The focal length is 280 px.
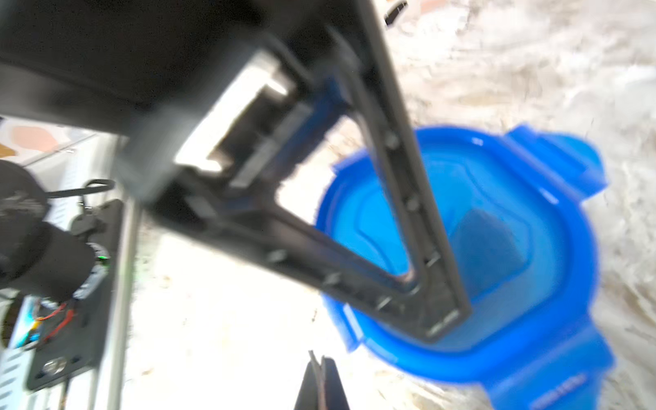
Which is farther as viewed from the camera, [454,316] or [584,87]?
[584,87]

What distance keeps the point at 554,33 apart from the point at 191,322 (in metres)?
0.535

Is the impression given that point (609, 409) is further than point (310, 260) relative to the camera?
Yes

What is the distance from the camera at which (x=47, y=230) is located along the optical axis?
25.2 centimetres

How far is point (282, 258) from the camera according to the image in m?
0.064

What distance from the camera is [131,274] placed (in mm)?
296

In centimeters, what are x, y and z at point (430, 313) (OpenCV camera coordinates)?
(2.7, 2.7, 7.2)

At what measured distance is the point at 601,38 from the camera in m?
0.348

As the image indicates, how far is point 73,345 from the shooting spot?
0.251 meters

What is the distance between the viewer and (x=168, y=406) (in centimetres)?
21.3

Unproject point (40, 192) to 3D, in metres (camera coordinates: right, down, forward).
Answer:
(-0.256, -0.010, 0.239)

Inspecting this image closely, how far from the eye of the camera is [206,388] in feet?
0.705

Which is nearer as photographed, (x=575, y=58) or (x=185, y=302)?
(x=185, y=302)

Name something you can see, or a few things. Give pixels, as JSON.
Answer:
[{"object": "blue lid", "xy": [530, 237]}]

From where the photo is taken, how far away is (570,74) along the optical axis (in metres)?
0.325

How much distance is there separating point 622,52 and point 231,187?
0.470 meters

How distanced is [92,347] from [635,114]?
0.557m

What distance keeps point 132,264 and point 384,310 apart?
1.092 ft
